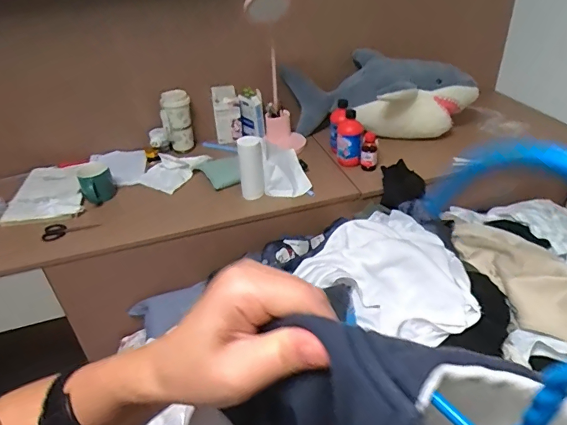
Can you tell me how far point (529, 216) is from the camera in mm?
1223

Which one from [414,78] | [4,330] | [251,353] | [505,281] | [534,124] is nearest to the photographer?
[251,353]

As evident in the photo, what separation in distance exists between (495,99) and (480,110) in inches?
2.92

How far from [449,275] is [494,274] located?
0.145 m

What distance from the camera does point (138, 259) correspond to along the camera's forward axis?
1079mm

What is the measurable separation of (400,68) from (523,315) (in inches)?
30.99

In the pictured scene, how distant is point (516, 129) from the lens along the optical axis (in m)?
1.454

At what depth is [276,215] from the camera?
115.0 cm

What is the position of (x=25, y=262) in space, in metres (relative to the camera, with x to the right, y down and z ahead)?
(-0.591, 0.113, 1.003)

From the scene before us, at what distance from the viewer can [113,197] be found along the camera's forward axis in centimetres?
117.1

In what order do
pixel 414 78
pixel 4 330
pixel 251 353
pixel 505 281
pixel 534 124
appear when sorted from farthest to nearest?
1. pixel 534 124
2. pixel 414 78
3. pixel 4 330
4. pixel 505 281
5. pixel 251 353

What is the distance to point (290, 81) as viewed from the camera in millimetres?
1373

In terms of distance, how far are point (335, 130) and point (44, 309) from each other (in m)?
0.901

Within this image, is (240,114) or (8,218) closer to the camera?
(8,218)

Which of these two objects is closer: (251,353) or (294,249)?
(251,353)

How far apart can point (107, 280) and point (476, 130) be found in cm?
121.7

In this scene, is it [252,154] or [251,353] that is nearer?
[251,353]

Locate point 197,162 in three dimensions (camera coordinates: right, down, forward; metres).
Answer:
(-0.246, -0.144, 1.261)

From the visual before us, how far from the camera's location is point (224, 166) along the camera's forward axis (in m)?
1.216

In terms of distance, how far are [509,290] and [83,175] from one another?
3.371 feet

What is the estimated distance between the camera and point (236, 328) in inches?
8.74

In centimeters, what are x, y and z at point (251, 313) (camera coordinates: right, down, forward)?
(-1.6, 5.1, 22.2)

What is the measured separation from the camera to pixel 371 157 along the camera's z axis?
4.055ft
